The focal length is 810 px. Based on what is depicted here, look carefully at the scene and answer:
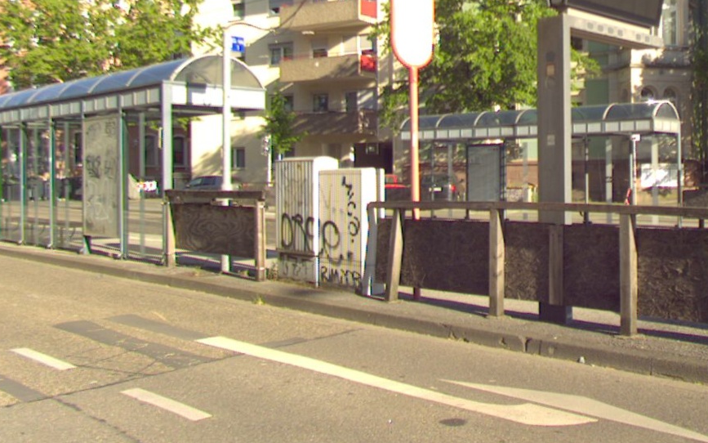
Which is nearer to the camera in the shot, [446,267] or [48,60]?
[446,267]

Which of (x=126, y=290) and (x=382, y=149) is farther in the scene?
(x=382, y=149)

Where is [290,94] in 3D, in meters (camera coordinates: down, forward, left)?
(-6.70, 45.04, 3.31)

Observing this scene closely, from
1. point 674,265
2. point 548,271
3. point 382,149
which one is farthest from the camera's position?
point 382,149

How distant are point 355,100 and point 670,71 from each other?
16.5 meters

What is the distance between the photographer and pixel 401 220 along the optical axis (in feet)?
27.5

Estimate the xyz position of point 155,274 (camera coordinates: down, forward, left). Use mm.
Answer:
(658, 11617, 2572)

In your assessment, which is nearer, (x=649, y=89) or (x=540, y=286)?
(x=540, y=286)

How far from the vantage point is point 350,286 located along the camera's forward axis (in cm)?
895

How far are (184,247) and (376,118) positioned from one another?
30.4 metres

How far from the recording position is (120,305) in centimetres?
982

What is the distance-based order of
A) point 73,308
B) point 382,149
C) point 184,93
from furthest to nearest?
point 382,149
point 184,93
point 73,308

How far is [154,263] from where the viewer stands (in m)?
13.1

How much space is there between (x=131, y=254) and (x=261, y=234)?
543cm

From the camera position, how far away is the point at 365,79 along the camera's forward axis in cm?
4099

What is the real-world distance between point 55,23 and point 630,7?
1585 inches

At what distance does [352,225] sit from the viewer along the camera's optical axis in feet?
29.8

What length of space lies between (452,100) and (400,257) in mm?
23889

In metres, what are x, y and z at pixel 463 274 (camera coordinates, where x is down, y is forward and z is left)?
(0.49, 7.75, -1.05)

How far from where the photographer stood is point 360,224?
876 cm

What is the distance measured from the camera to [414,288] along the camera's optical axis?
27.1 feet

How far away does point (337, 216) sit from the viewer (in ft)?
30.0

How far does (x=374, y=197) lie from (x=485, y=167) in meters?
14.4
